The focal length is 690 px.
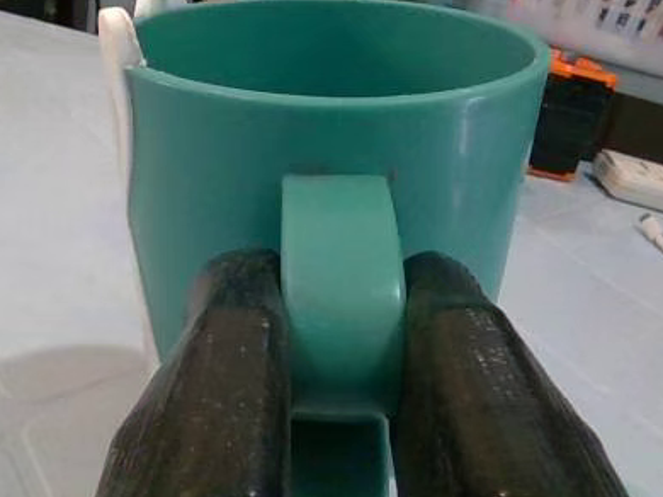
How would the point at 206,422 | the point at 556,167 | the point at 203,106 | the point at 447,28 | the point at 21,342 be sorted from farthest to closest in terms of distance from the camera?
the point at 556,167 → the point at 21,342 → the point at 447,28 → the point at 203,106 → the point at 206,422

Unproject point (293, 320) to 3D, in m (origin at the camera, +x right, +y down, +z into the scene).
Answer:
(-0.004, 0.008, 0.079)

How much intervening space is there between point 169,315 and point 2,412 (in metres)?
0.082

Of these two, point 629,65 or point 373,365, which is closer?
point 373,365

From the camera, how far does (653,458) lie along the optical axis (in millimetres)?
253

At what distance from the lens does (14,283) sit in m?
0.239

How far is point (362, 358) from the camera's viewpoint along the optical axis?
79mm

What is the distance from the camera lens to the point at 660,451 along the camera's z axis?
0.258m

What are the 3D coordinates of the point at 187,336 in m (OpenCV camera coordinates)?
(-0.015, 0.009, 0.073)

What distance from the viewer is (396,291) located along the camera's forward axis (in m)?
0.081

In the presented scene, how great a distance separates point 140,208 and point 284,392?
0.239 ft

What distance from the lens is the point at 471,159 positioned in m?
0.106

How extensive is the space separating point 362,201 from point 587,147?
465mm

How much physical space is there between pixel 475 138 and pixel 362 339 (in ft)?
0.133

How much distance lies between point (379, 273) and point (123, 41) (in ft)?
0.215

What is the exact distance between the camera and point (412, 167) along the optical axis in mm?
100

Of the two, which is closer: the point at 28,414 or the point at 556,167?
the point at 28,414

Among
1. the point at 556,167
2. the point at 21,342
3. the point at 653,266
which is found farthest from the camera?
the point at 556,167

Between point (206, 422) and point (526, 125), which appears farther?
point (526, 125)

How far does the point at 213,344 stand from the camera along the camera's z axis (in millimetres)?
69

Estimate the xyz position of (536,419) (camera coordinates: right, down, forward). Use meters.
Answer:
(0.019, 0.016, 0.064)

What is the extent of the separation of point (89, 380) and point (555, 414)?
0.565 feet

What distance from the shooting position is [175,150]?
0.354 ft
